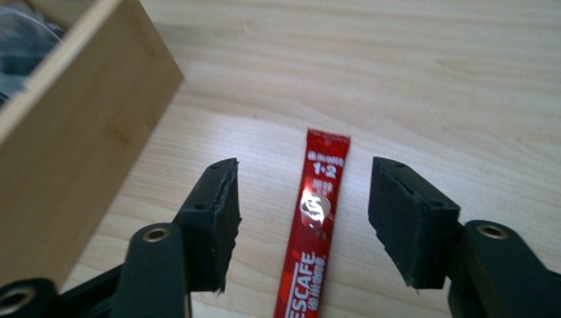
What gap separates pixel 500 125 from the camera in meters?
0.174

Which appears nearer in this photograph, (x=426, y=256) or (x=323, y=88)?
(x=426, y=256)

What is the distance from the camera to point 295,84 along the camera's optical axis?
0.689 ft

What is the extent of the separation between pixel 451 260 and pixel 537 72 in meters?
0.191

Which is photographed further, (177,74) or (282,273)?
(177,74)

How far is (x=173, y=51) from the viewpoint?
0.244m

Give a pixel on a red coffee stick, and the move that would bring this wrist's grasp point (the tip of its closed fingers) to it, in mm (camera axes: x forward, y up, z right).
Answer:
(311,245), offset (32, -37, 7)

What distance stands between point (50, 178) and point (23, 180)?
12mm

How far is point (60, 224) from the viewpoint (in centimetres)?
15.3

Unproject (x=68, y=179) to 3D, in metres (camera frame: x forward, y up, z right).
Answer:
(0.152, -0.011, -0.113)

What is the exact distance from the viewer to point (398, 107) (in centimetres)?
18.9

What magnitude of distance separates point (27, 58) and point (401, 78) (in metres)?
0.230

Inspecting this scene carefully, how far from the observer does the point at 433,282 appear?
7.5 centimetres

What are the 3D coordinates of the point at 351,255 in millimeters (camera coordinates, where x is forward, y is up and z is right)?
(152, -51, 38)

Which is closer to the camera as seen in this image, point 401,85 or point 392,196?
point 392,196

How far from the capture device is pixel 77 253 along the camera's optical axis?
168 millimetres

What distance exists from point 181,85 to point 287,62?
0.084 m

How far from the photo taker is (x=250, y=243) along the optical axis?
161mm
